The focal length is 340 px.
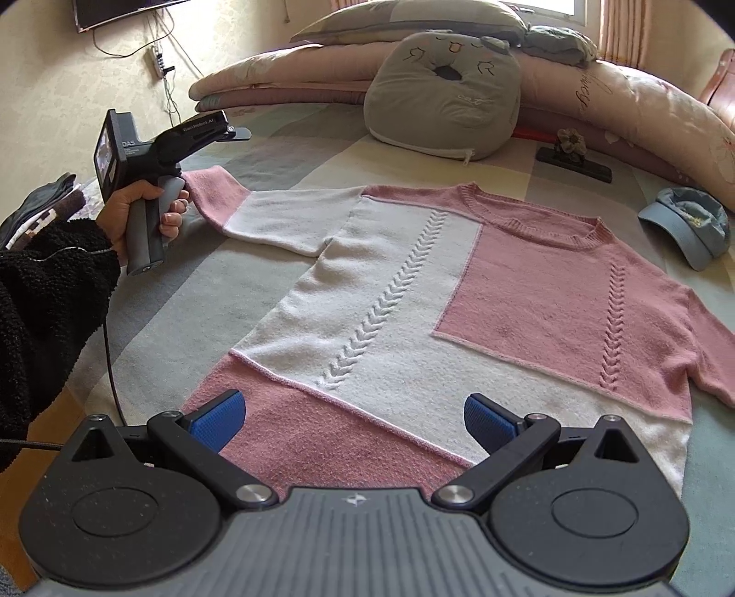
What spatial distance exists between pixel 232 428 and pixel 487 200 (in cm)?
45.1

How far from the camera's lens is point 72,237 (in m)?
0.244

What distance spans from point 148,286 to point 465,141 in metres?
0.552

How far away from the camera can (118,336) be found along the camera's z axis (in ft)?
1.141

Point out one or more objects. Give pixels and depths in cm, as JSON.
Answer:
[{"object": "bed", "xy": [161, 331], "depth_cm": 34.4}, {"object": "cat cushion", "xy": [441, 91], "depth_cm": 53.6}, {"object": "sleeve", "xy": [257, 215], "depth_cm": 45.9}]

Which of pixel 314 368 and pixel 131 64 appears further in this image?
pixel 131 64

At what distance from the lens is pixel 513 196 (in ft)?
1.478

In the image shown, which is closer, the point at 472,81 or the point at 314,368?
the point at 314,368

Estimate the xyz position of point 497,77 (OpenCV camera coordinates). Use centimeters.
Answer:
(27.0, -45.4, 49.4)

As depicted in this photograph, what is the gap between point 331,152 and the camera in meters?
0.600

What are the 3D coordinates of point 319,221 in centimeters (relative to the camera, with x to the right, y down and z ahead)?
(-4.7, -12.3, 43.6)

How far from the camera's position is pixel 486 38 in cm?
50.8

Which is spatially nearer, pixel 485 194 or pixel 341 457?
pixel 341 457

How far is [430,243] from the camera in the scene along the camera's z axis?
1.276 ft

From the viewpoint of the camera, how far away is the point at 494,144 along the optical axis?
1.718ft

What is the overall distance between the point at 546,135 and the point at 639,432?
668mm

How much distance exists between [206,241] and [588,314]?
0.483 m

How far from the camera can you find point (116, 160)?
0.255 meters
